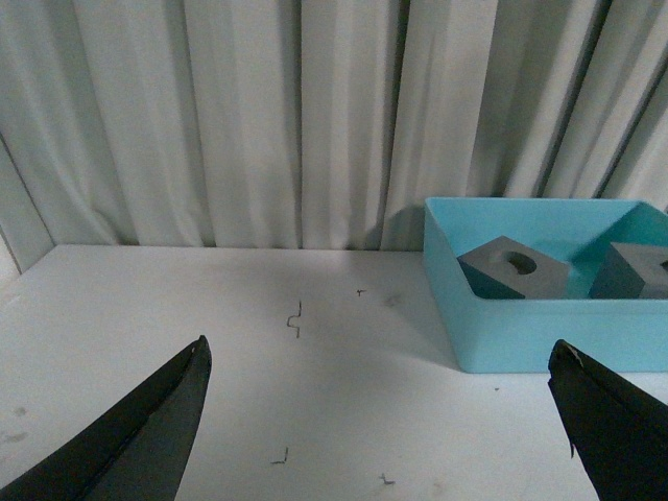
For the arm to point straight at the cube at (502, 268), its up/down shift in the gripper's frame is 169 mm down.
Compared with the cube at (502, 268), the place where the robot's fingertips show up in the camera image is lower.
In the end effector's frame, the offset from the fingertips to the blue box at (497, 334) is 149 mm to the right, 195 mm down and 230 mm forward.
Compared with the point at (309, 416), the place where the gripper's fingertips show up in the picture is higher.
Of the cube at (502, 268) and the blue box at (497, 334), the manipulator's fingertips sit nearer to the blue box.
